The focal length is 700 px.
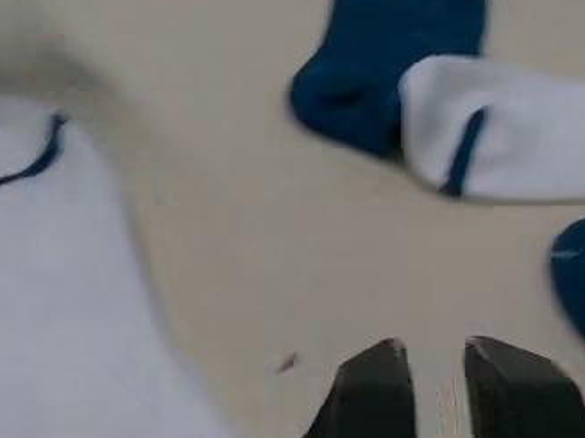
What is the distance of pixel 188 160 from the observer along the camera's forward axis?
270 mm

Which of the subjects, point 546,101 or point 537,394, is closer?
point 537,394

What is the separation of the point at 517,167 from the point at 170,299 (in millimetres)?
135

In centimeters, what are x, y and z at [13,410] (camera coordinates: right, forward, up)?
(-7.2, 18.7, -5.0)

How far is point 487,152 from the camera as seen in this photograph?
0.855ft

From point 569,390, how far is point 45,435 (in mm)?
146

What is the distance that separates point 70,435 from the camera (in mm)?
180

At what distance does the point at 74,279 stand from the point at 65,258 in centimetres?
1.1

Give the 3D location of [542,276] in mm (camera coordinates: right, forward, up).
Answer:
(82, 221, -19)

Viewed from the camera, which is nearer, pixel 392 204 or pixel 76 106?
pixel 392 204

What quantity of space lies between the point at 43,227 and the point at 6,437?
8.0cm

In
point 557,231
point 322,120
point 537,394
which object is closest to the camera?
point 537,394

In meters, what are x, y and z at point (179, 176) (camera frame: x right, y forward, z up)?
(-0.040, 0.262, 0.015)

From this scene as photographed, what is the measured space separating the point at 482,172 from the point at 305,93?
0.265 ft

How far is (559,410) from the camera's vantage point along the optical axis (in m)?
0.07

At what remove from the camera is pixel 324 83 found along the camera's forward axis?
0.29 metres

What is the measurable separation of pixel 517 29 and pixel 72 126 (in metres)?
0.21

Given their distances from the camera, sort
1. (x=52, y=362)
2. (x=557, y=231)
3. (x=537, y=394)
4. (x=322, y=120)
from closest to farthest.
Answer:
(x=537, y=394), (x=52, y=362), (x=557, y=231), (x=322, y=120)

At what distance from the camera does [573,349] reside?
0.20 m

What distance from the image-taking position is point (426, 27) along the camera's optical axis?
337 mm

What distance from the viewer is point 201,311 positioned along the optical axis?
21.1 centimetres

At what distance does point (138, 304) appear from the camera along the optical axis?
214mm

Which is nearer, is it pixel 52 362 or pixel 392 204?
pixel 52 362
